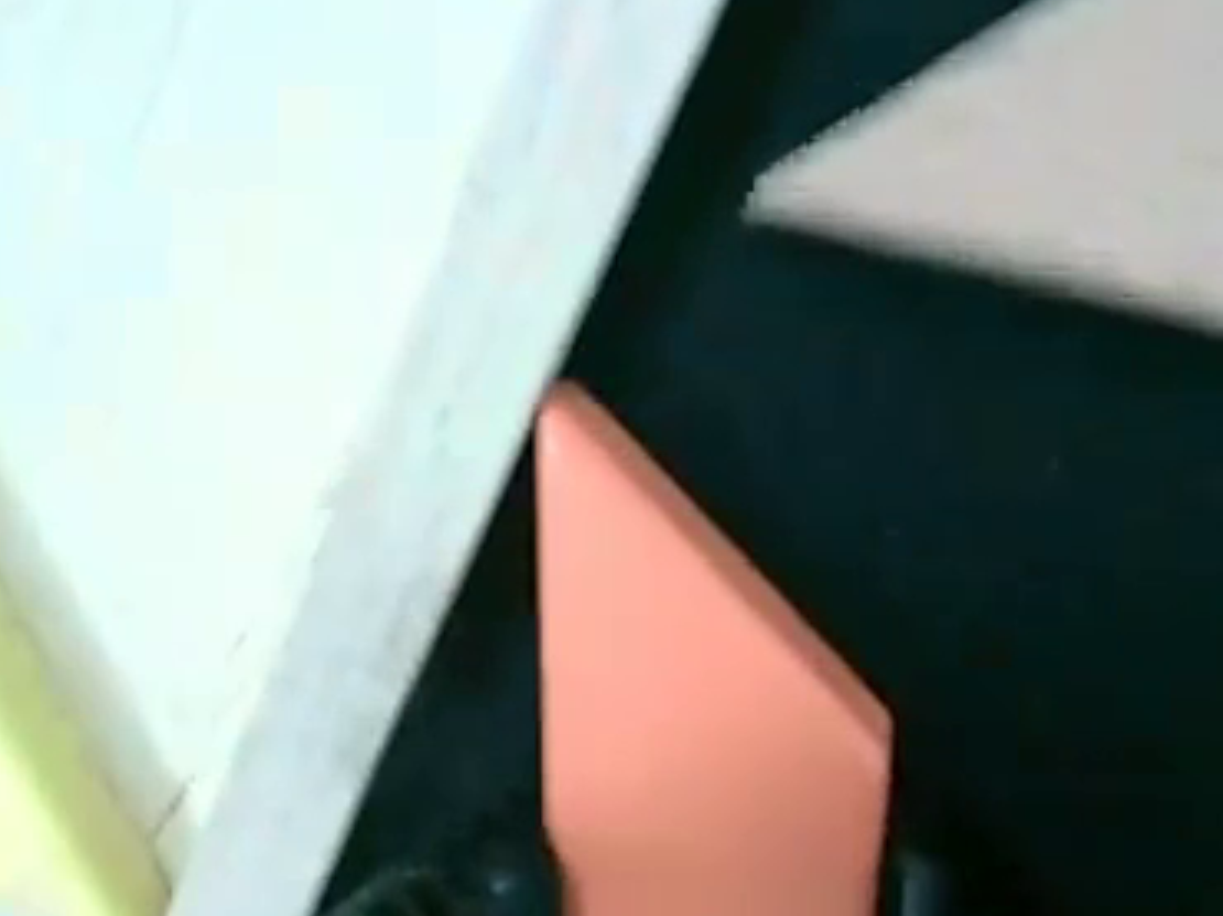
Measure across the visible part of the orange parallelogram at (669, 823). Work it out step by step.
Actual size ≈ 2.6 cm
Edges: (546, 827), (886, 818)
Size in pixels = √((886 − 546)² + (827 − 818)²) = 340 px
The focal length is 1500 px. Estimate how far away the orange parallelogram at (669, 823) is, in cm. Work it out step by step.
Distance from the camera = focal length × actual size / size in pixels = 1500 × 2.6 / 340 = 11.5 cm
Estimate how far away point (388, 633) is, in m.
0.107
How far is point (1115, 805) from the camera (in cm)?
12.0
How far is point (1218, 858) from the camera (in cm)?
12.2
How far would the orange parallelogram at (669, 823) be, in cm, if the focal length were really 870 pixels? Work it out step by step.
Distance from the camera = focal length × actual size / size in pixels = 870 × 2.6 / 340 = 6.7 cm
